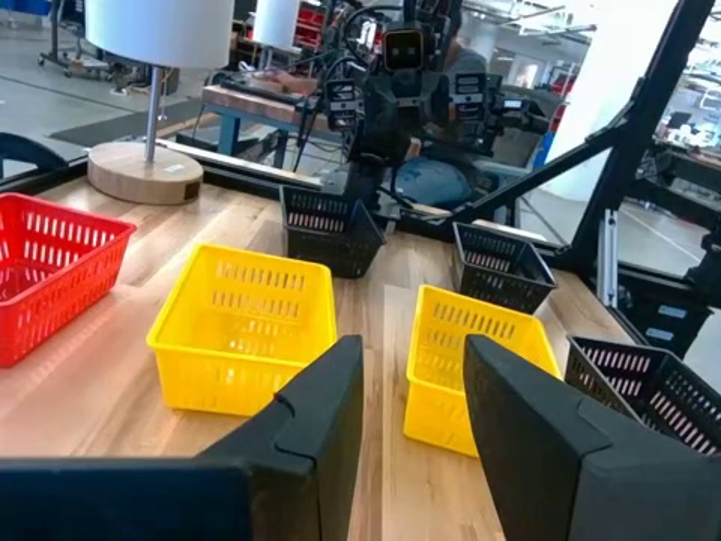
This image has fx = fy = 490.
Guess how far the spot at column 547, row 517 is from the lens.
Seen from the camera, the spot at column 547, row 517 lies at a depth of 67 mm.
How far is the spot at column 128, row 302 away from the spot at column 469, row 320?
Going straight from the spot at column 128, row 302 to the spot at column 469, row 320 covers 297 mm.
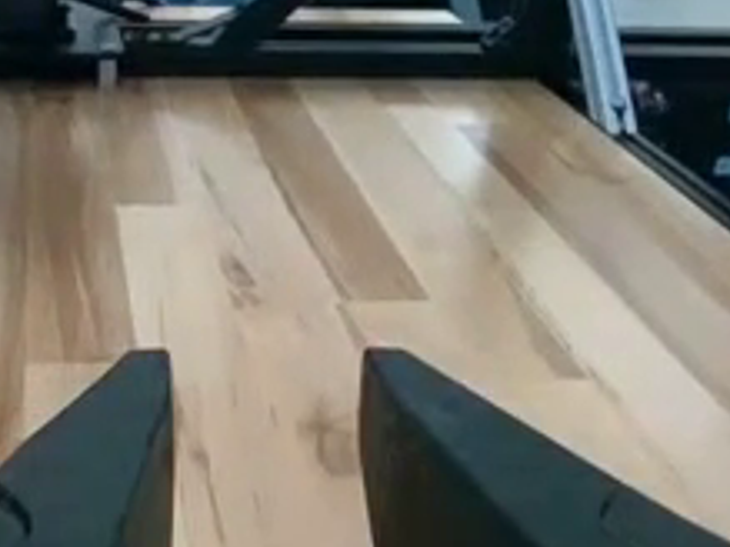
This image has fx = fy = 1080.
Guess how far the spot at column 148, row 155 is from the lens.
Seen from the camera, the spot at column 148, row 155 lies at a depth of 598 mm.
How far is the spot at column 165, row 228 away from the spot at column 225, row 205?
Going straight from the spot at column 165, row 228 to the spot at column 225, row 205 covers 43 mm.
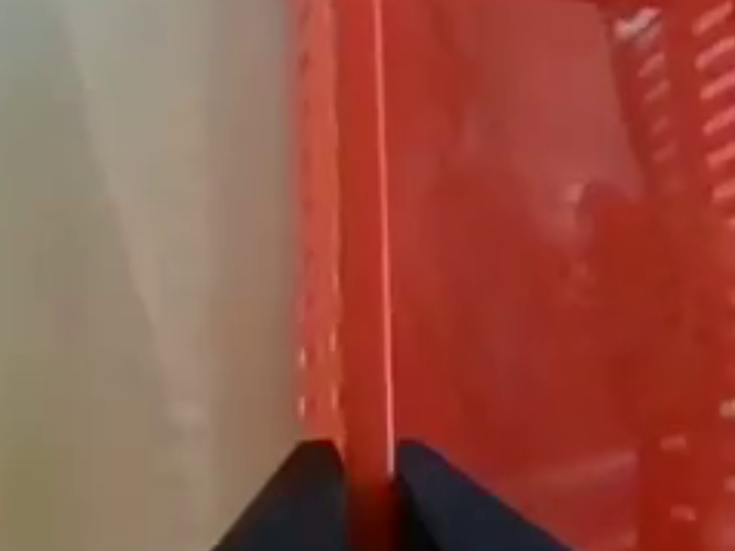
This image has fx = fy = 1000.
Guess how far the spot at column 173, row 297 is from the lens.
Seen from the camera, the spot at column 173, row 297 lies at a depth of 147 mm.
How far is the spot at column 573, row 7 away from the spot at column 573, row 13?
Going straight from the spot at column 573, row 7 to the spot at column 573, row 13 covers 1 mm.
